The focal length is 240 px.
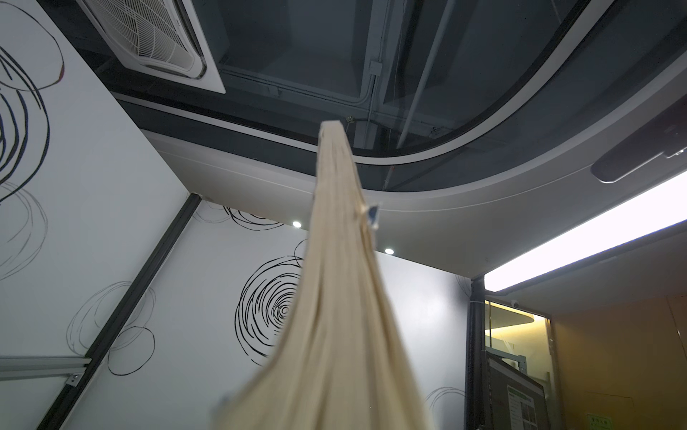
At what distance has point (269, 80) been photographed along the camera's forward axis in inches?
86.93

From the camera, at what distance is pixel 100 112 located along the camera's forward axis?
53.7 centimetres

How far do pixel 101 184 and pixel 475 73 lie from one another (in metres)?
2.258

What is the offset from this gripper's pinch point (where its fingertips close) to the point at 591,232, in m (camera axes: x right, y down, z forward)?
(0.485, -0.024, 0.368)

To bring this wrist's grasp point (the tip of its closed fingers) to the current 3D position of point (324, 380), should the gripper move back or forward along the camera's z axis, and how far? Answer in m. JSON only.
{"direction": "back", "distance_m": 0.022}

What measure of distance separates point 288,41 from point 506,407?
243.3 centimetres

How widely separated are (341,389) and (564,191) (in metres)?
2.320

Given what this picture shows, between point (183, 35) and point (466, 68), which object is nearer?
point (183, 35)

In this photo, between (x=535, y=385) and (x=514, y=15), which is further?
(x=514, y=15)

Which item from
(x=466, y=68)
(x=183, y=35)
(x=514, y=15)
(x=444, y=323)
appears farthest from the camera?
(x=466, y=68)

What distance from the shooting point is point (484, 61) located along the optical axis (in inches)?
69.04

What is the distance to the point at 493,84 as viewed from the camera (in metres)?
1.853

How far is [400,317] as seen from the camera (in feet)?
2.463

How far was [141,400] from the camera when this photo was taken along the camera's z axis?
627mm

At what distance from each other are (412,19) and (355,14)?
0.406 meters

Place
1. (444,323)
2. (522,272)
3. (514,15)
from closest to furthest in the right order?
(522,272) < (444,323) < (514,15)

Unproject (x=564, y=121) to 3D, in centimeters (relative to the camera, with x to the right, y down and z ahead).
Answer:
(170.9, -68.5, 182.9)

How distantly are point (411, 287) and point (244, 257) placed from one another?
0.570 meters

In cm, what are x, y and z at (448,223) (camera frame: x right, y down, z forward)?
(101.9, 5.6, 227.0)

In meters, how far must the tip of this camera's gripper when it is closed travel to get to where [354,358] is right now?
0.034

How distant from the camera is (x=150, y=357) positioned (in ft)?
2.207

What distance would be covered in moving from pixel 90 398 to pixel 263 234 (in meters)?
0.587

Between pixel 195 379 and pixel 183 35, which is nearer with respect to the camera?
pixel 195 379

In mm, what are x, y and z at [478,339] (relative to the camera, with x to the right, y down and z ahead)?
(409, 341, 715)

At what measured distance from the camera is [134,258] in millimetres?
723

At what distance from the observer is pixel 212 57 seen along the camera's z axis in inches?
67.13

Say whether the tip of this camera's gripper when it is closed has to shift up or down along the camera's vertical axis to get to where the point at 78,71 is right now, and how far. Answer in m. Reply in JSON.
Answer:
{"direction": "up", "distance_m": 0.325}
